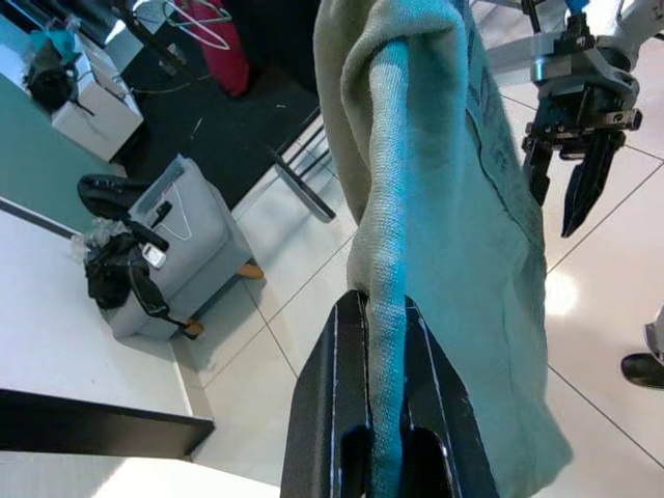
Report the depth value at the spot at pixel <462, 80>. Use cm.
10.9 cm
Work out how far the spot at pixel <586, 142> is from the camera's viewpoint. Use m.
0.339 m
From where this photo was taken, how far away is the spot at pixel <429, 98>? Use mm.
112 mm
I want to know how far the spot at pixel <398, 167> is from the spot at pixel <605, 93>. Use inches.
13.1 in
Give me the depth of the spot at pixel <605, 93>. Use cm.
32.4 cm
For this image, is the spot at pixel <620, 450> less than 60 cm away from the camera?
No
